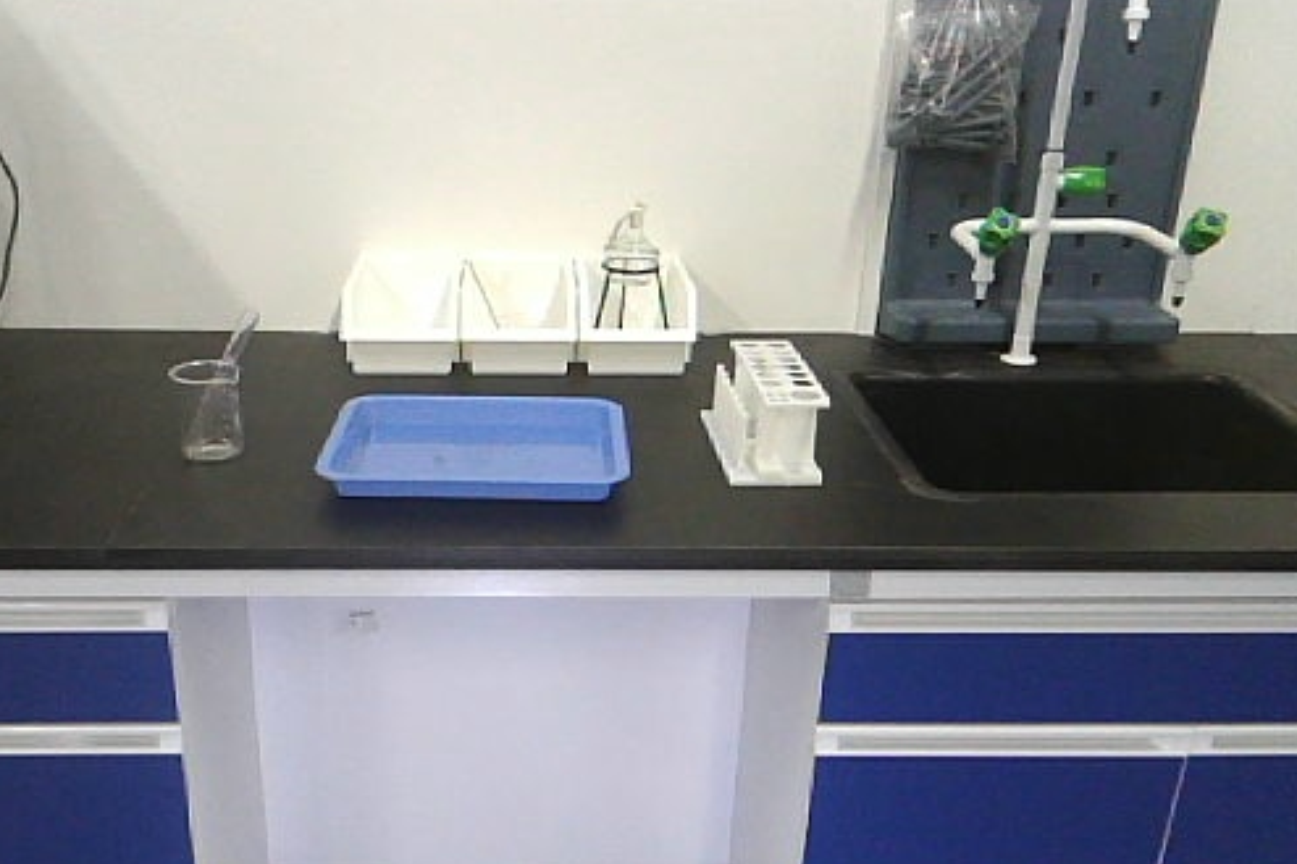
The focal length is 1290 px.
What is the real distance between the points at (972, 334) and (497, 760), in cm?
89.4
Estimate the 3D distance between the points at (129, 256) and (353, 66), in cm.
43.3
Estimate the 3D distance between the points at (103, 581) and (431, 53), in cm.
90.4
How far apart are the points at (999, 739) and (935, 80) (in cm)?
90.0
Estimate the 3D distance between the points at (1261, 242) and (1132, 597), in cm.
83.2
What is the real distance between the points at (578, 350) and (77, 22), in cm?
82.4
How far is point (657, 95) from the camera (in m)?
1.79
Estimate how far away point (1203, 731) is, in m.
1.36
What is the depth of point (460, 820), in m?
1.84
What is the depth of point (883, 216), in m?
1.82
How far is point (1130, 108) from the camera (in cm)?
176.3
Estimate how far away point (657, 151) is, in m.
1.81
